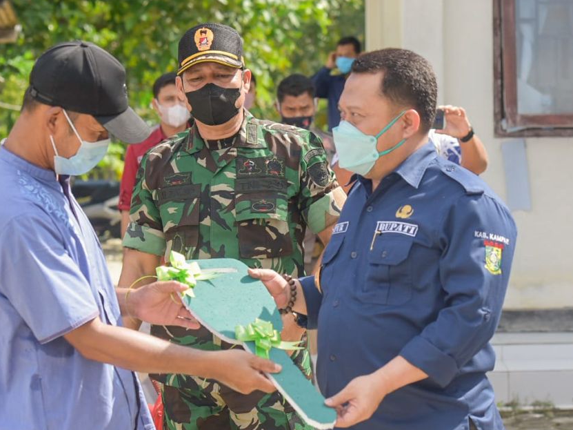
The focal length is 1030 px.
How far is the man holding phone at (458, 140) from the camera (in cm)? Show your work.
Opposite edges: (441, 106), (477, 174)
Real size parallel to the image plane ~ 35.7 cm
Apparent size = sqrt((477 - 441)**2 + (174 - 106)**2) = 77 px
Depth = focal length * real size / apparent size = 1030 * 35.7 / 77 = 477.5 cm
